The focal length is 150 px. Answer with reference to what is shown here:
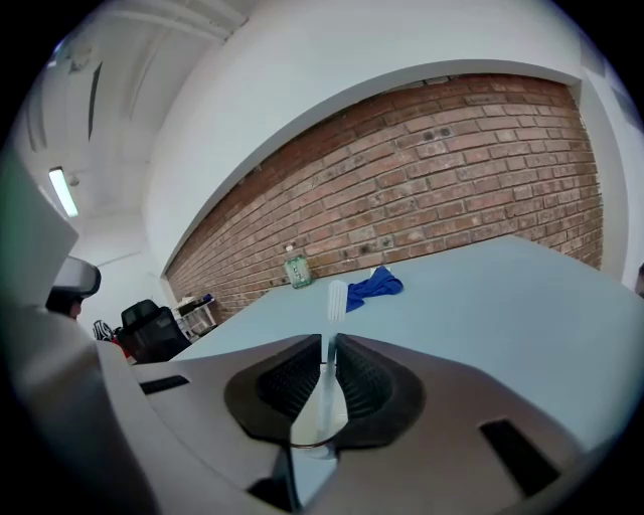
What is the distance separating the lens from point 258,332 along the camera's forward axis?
431 millimetres

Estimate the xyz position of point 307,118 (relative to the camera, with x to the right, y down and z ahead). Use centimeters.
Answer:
(-6.7, -56.3, 47.5)

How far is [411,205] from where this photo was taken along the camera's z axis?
525mm

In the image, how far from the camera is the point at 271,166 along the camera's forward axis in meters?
0.71

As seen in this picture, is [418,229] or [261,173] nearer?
[418,229]

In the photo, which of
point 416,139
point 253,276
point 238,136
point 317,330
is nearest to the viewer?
point 317,330

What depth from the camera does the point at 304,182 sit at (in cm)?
67.0

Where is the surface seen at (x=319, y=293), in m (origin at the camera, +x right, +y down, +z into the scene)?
(-0.018, 0.132, 0.583)

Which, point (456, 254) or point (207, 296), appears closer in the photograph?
point (456, 254)

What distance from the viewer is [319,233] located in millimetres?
717

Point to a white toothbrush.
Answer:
(335,299)

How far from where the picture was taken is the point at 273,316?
51.6 centimetres

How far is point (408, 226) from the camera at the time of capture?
21.72 inches

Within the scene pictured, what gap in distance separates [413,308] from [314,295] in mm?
368

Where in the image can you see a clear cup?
[301,443]

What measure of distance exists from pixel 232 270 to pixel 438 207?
1.35 meters

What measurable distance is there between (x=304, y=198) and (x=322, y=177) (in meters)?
0.13

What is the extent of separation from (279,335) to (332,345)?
13.43 inches

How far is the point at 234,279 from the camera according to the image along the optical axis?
1.14 metres
